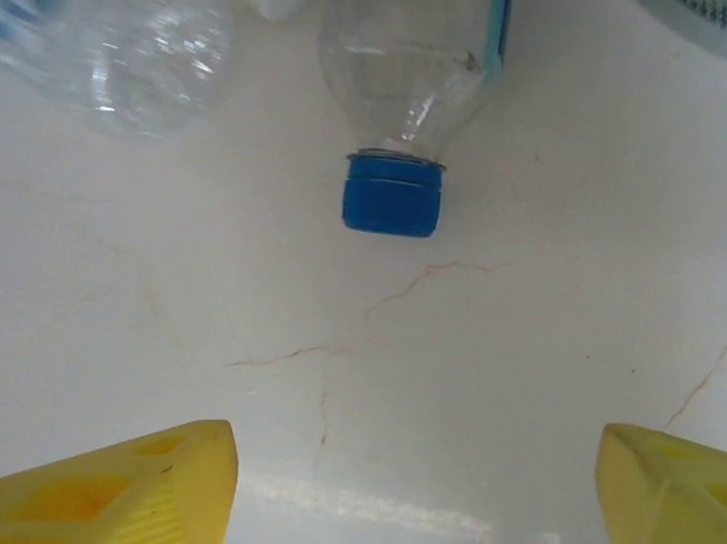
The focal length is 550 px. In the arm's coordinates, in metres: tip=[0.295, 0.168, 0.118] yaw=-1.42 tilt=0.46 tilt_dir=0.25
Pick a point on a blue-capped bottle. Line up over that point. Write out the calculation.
Blue-capped bottle: pixel (413, 49)
Going straight down, the gripper lands at: (429, 345)
Gap right in the picture ≈ -0.005 m
Gap up in the picture ≈ 0.090 m
Picture right, in the arm's axes = (cos(yaw), sin(yaw)) = (cos(-1.42), sin(-1.42)) = (0.150, -0.989)
Picture up, in the arm's axes = (-sin(yaw), cos(yaw)) = (0.989, 0.150)
Move = gap right × picture right + gap up × picture up = -0.005 × (0.150, -0.989) + 0.090 × (0.989, 0.150) = (0.088, 0.018) m
Target = tip + move = (0.295, 0.168) + (0.088, 0.018) = (0.383, 0.186) m
Length of the move = √(0.088² + 0.018²) = 0.090 m
Lined up before moving (within 0.02 m)? 0.090 ≥ 0.02, so no
